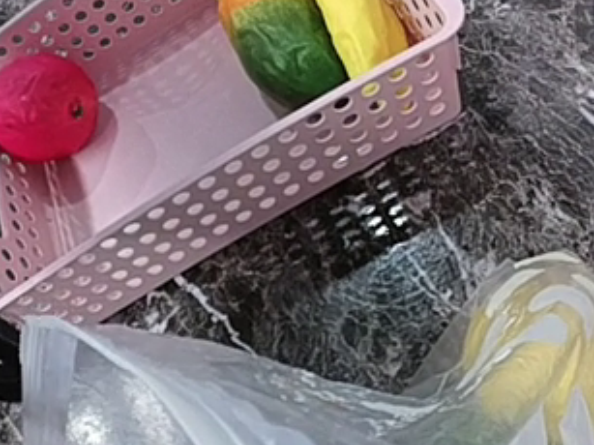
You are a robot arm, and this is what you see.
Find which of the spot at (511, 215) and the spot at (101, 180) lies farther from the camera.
I'd go with the spot at (101, 180).

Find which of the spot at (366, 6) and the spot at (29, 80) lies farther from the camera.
I'd go with the spot at (29, 80).

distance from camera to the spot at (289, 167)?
I'd estimate 33.5 cm.

